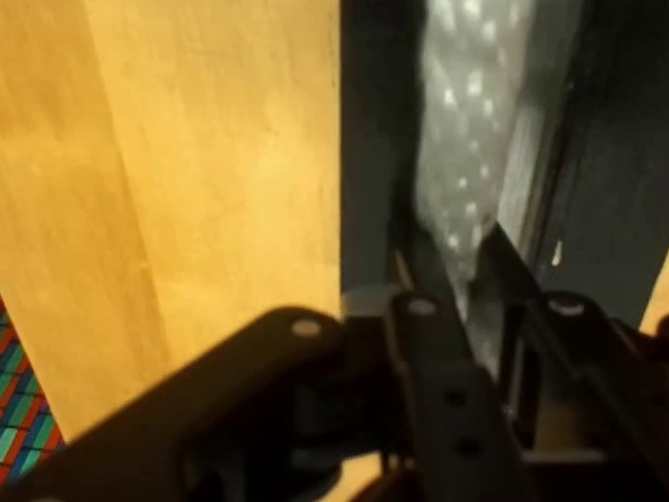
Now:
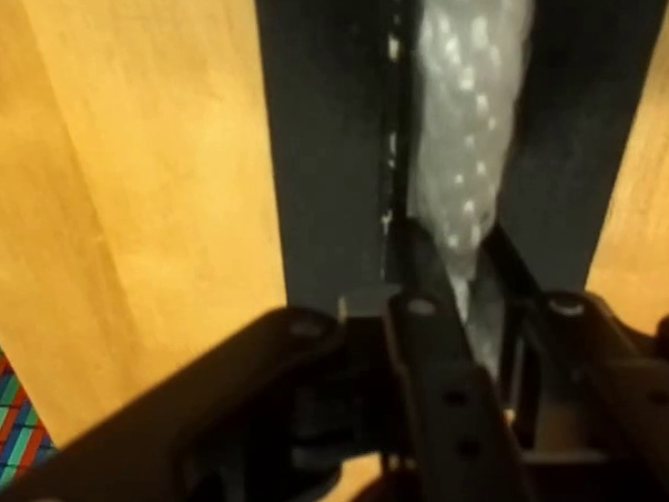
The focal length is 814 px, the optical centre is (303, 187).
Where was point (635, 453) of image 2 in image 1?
on the gripper
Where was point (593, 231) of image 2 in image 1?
[653, 280]
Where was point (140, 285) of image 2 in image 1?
[178, 313]
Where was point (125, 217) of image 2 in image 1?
[170, 244]
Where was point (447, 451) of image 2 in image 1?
on the gripper
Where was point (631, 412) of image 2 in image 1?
on the gripper
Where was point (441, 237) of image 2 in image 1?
on the gripper
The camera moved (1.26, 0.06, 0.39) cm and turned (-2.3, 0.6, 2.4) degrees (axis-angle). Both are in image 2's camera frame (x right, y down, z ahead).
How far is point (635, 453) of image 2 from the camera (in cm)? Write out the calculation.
Match in image 1: it moves with the camera, so can't triangulate
Depth by eye ~ 8.9 cm
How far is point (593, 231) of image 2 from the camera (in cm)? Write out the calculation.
Match in image 1: (653, 280)
Lens distortion: small
With the camera's turn undone = (653, 280) rotated by (2.3, -0.6, -2.4) degrees = (645, 232)
Disparity in x = 645 - 593 = 52 px
Pixels from centre = 645 - 303 = 342 px
Depth = (focal length * move right - pixels from centre * move ahead) / disparity = (814 * 1.26 - 342 * 0.39) / 52 = (1025.64 - 133.38) / 52 = 892.26 / 52 = 17.2 cm
